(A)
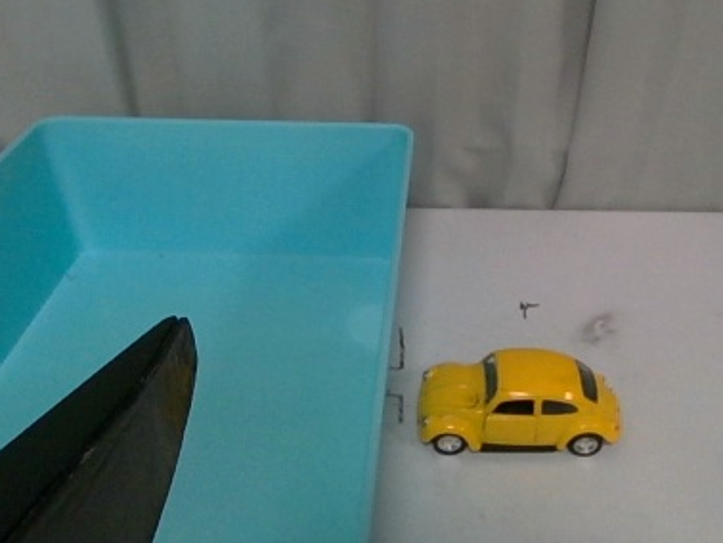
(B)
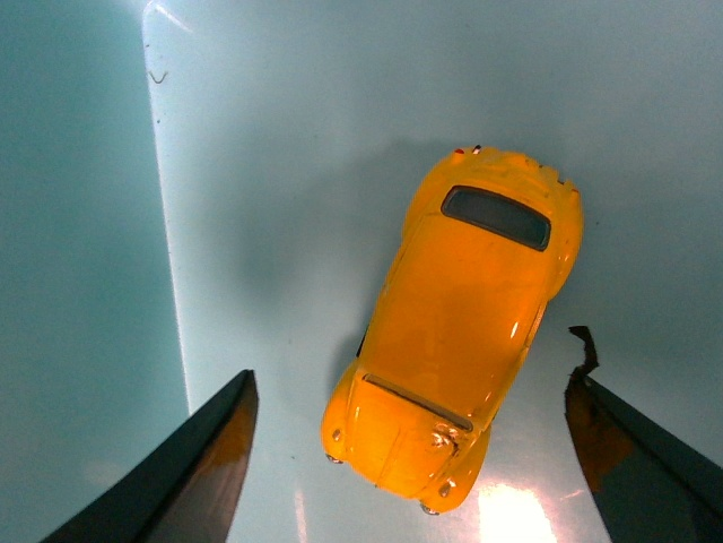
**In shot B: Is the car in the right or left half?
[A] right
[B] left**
A

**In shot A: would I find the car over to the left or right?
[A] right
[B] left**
A

